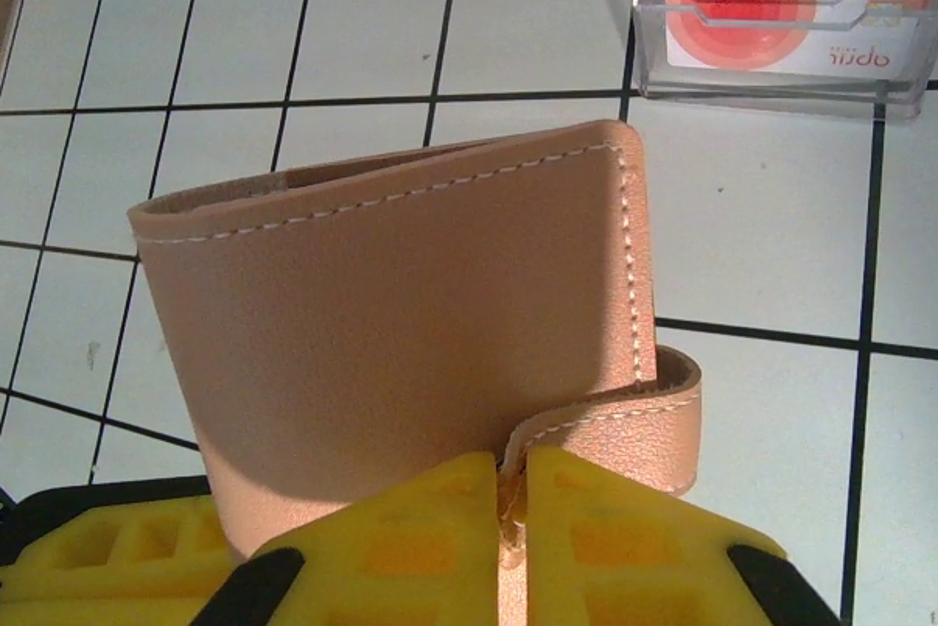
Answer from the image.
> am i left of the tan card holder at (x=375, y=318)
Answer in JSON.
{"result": false}
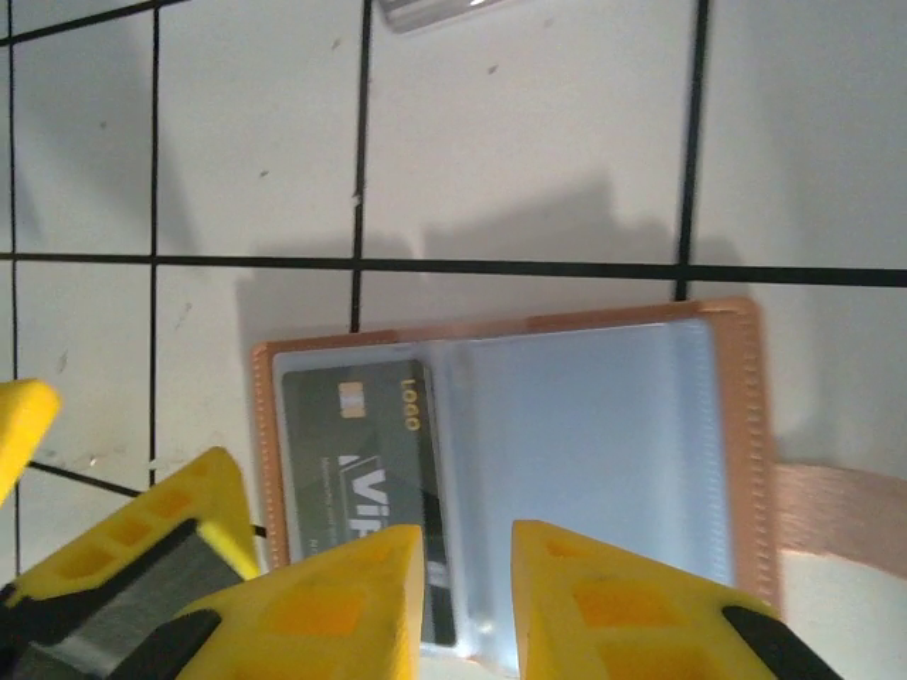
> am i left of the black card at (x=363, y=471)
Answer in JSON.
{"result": false}
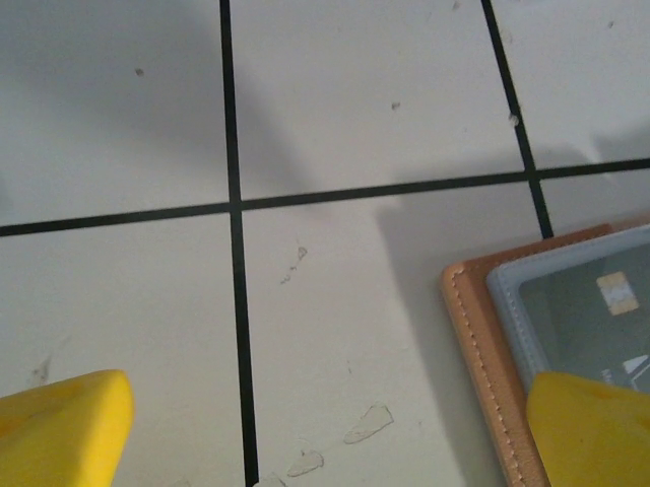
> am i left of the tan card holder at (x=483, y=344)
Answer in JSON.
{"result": true}
